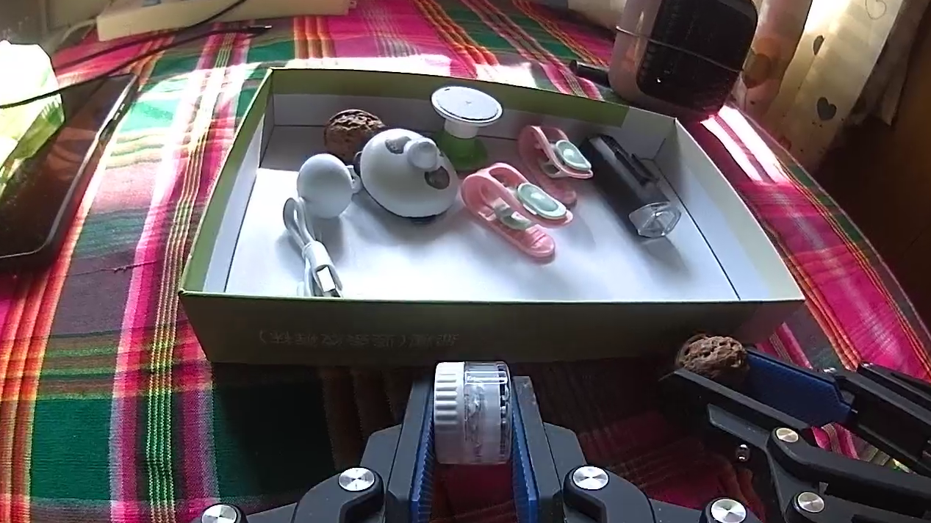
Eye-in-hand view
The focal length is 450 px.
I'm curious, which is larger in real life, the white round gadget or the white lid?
the white round gadget
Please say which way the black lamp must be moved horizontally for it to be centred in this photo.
left
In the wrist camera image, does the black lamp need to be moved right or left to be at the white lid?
left
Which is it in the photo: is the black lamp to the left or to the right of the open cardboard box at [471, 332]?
right
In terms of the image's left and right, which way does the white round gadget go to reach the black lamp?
right
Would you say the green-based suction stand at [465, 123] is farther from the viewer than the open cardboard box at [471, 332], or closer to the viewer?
farther
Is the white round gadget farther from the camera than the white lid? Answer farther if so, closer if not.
farther
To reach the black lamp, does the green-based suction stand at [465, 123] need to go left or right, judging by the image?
right
